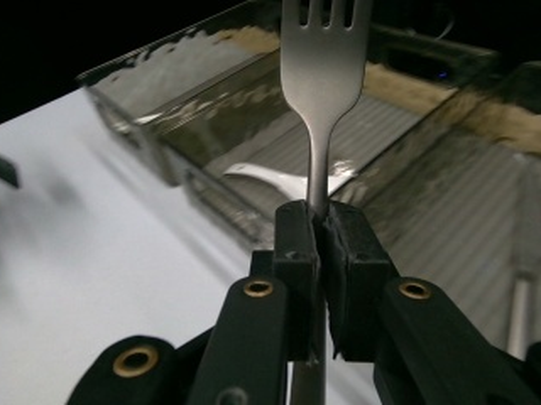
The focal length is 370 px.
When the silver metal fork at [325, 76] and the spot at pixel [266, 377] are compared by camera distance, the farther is the silver metal fork at [325, 76].
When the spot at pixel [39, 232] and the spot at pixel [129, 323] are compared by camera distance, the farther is the spot at pixel [39, 232].
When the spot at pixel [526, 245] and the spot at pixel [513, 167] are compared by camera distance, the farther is the spot at pixel [513, 167].
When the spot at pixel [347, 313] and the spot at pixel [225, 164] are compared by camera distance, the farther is the spot at pixel [225, 164].
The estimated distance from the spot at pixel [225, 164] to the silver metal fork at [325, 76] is 283 millimeters.
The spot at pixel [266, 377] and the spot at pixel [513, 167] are 342 millimeters apart.
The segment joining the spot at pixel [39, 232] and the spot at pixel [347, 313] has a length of 367 millimeters.
